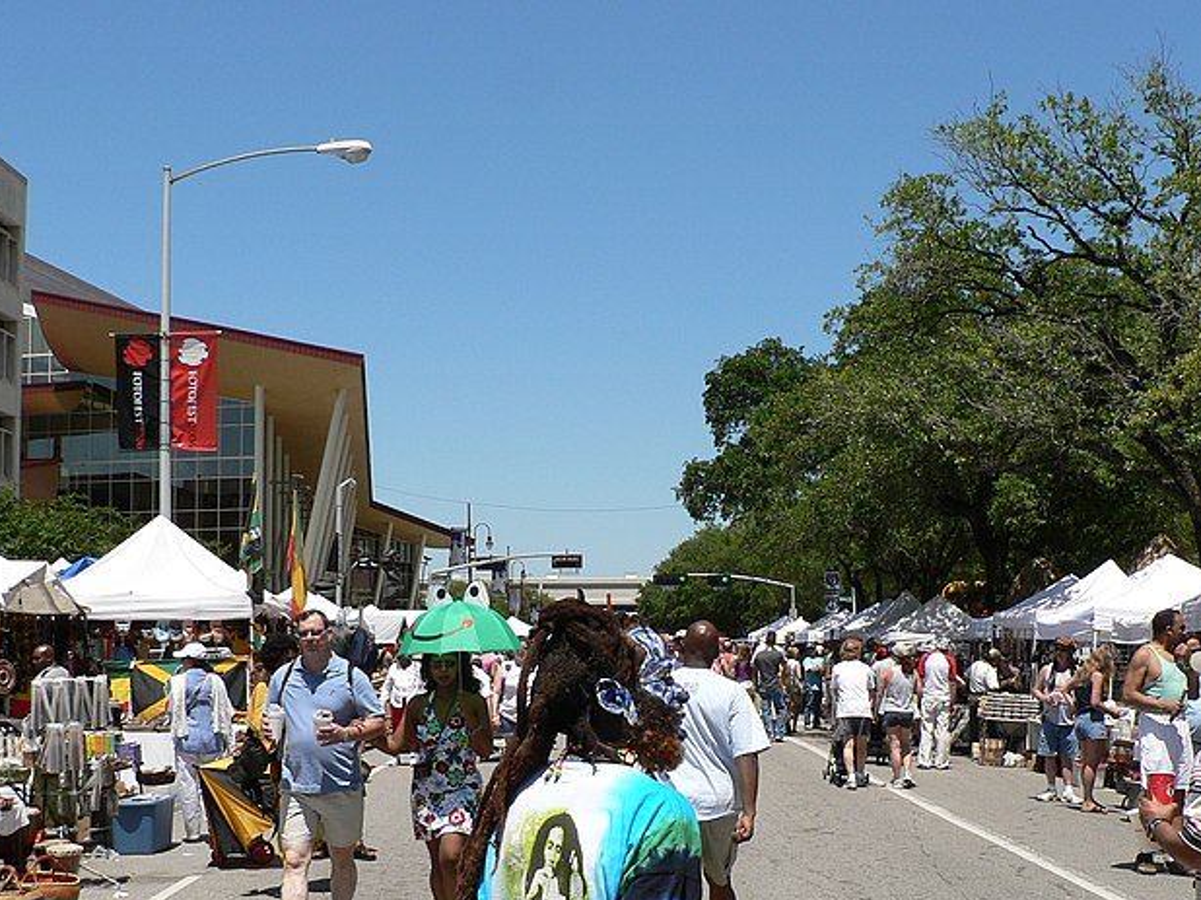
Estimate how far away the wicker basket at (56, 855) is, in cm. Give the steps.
Edges: (35, 857), (82, 857)
Physical size ≈ 32.1 cm
Size in pixels = 82 - 35 = 47 px
Focal length ≈ 1670 px
Distance from the camera = focal length * physical size / size in pixels = 1670 * 32.1 / 47 = 1140.6 cm
